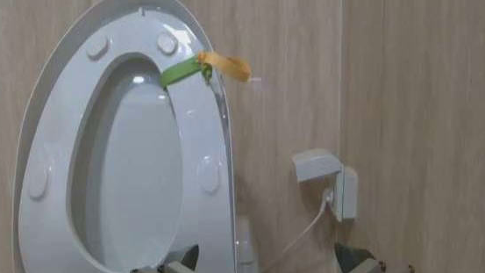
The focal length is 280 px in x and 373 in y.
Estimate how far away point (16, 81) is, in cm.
82.1
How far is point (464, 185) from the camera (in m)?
0.36
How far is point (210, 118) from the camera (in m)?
0.51
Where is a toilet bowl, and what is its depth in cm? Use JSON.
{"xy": [124, 175], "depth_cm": 56.5}
